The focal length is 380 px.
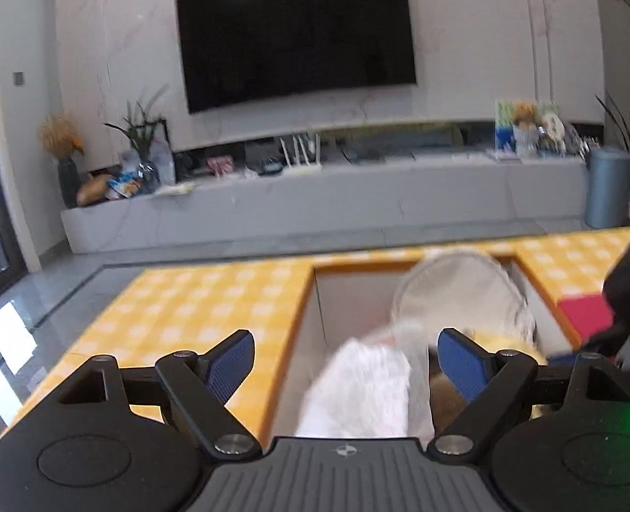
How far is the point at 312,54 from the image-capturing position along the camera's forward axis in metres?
1.653

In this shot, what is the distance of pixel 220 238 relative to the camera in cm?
199.0

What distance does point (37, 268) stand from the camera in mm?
2092

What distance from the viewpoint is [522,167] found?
61.91 inches

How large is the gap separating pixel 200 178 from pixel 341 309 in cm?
186.7

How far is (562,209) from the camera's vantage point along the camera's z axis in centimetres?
161.5

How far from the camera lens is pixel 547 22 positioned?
143.2 centimetres

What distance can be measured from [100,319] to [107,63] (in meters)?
2.079

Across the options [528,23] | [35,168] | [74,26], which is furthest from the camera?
[35,168]

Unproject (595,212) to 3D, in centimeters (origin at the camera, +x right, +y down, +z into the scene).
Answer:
(136.4, -20.9, 145.3)

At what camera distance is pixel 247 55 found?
1.692 metres

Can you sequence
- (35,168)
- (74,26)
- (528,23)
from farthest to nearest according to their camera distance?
1. (35,168)
2. (74,26)
3. (528,23)

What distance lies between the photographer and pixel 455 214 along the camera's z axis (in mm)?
1730

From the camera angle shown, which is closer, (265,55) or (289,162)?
(265,55)

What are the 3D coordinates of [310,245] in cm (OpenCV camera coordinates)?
(-2.2, -4.7, 177.5)

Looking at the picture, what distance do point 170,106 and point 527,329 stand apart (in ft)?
7.150

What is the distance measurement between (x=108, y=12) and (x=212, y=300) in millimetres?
2271

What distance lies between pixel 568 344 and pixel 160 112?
7.449ft

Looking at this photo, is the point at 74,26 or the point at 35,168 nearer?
the point at 74,26

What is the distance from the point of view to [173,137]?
204.7cm

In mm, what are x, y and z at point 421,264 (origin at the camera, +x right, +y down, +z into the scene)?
(105, 8, 361)

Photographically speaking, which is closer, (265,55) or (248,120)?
(265,55)

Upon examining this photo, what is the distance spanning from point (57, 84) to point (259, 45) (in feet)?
5.181
